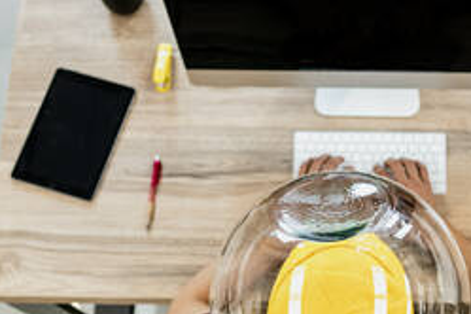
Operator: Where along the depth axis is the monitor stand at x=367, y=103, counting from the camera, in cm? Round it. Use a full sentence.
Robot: In camera coordinates, the monitor stand at x=367, y=103 has a depth of 166 cm.
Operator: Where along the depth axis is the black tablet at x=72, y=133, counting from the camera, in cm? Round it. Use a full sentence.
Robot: In camera coordinates, the black tablet at x=72, y=133 has a depth of 166 cm.
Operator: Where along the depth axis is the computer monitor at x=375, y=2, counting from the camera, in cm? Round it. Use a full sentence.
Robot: In camera coordinates, the computer monitor at x=375, y=2 has a depth of 144 cm.
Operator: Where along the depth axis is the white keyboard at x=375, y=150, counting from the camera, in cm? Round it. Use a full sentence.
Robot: In camera coordinates, the white keyboard at x=375, y=150 has a depth of 164 cm.
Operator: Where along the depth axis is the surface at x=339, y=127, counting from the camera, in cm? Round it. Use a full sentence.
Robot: In camera coordinates, the surface at x=339, y=127 has a depth of 165 cm.
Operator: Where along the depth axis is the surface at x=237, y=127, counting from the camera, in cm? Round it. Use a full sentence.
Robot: In camera coordinates, the surface at x=237, y=127 has a depth of 166 cm.
